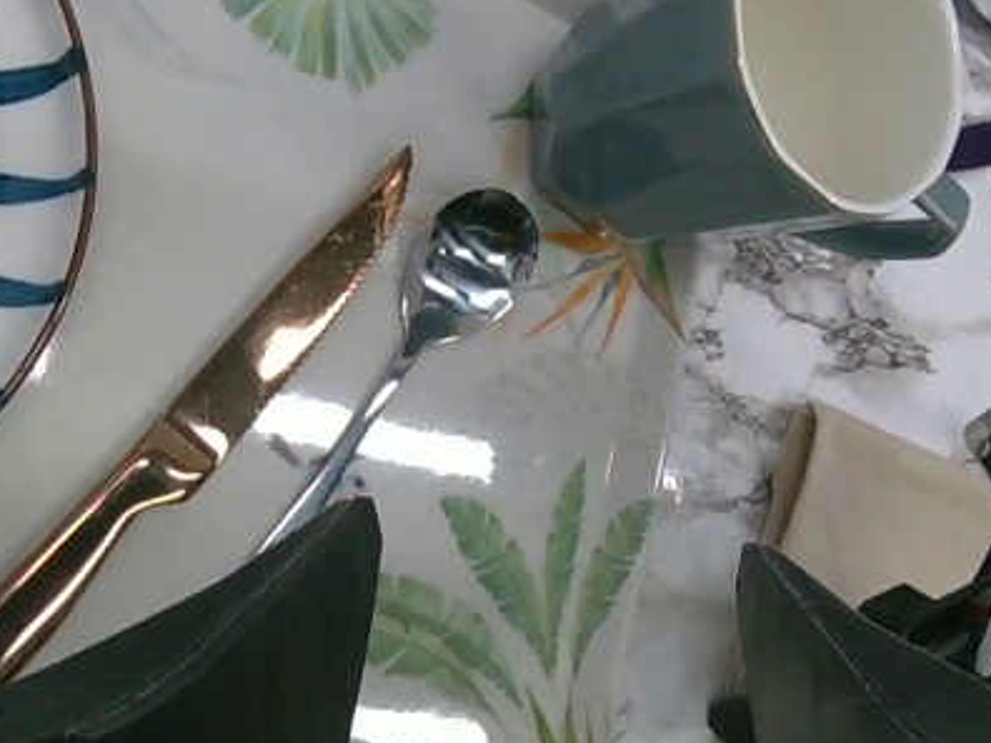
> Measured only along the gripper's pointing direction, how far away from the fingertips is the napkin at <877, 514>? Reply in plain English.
Along the tool axis, the napkin at <877, 514> sits beyond the tool tip by 6.5 inches.
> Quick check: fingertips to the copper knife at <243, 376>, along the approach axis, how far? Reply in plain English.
The fingertips would come level with the copper knife at <243, 376> after a forward move of 4.1 inches.
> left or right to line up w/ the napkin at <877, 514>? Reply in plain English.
To center on the napkin at <877, 514>, the arm must translate right.
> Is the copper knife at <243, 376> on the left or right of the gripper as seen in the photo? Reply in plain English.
In this image, the copper knife at <243, 376> sits on the gripper's left.
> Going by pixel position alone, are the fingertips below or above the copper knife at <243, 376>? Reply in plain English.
In the photo, the fingertips are below the copper knife at <243, 376>.
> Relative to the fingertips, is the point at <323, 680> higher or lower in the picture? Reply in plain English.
The point at <323, 680> is lower in the picture.
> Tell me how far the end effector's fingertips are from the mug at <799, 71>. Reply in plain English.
Measured from the fingertips, the mug at <799, 71> is 6.9 inches away.
